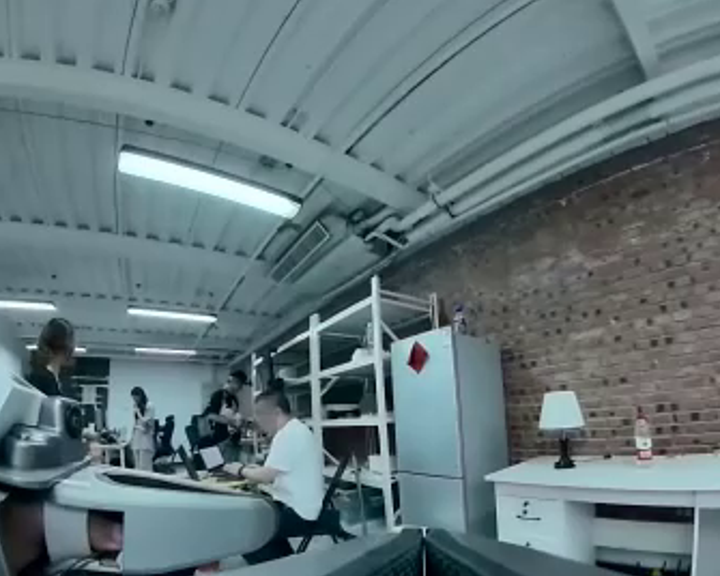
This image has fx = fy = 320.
the spot at (x=301, y=523) or the spot at (x=710, y=506) nearer to camera

spot at (x=710, y=506)

the spot at (x=265, y=265) or the spot at (x=632, y=375) nearer to camera

spot at (x=632, y=375)

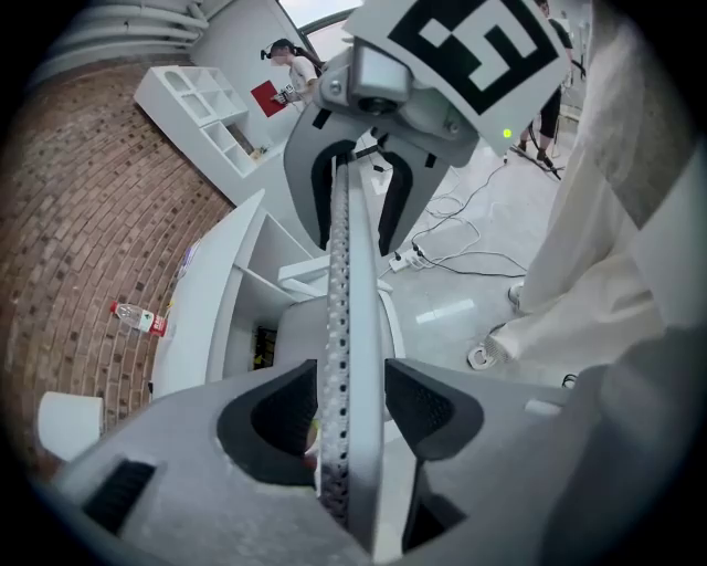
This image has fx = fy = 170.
the spot at (x=288, y=223) or the spot at (x=403, y=279) nearer to camera

spot at (x=403, y=279)

the spot at (x=446, y=284) or the spot at (x=272, y=291) nearer to camera

spot at (x=272, y=291)

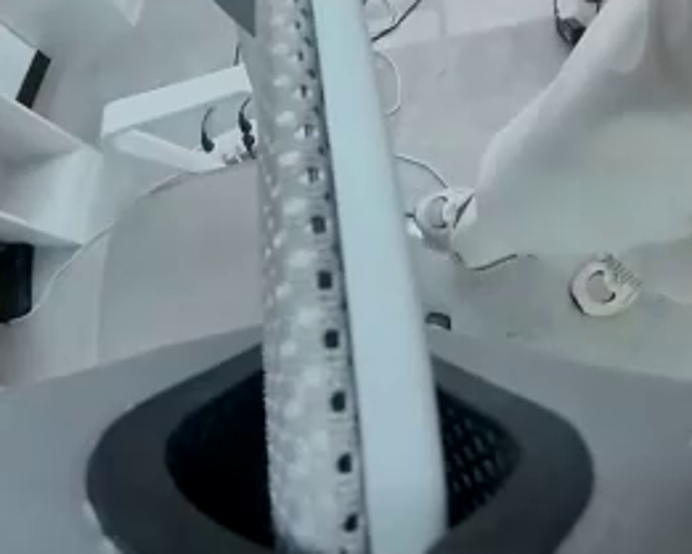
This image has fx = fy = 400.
the spot at (x=497, y=102) or the spot at (x=353, y=192) nearer to camera

spot at (x=353, y=192)

the spot at (x=237, y=139) or the spot at (x=112, y=91) nearer to camera

spot at (x=237, y=139)

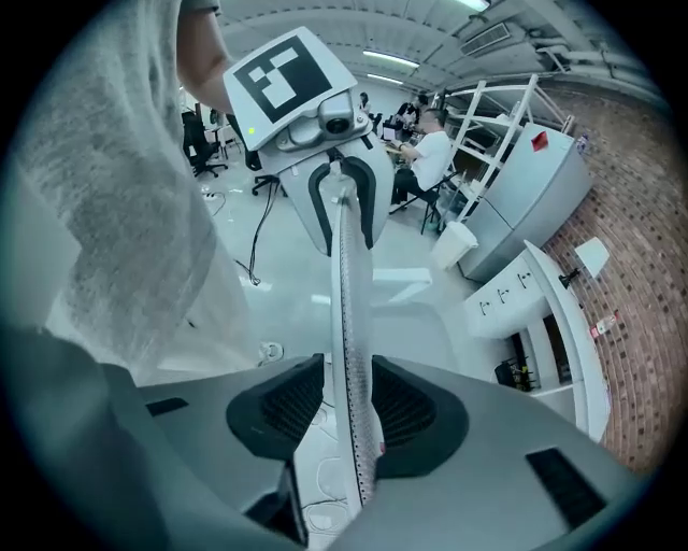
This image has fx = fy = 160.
the spot at (x=448, y=211) or the spot at (x=251, y=224) nearer to camera

spot at (x=251, y=224)

the spot at (x=281, y=253) or the spot at (x=312, y=225) nearer to camera

spot at (x=312, y=225)

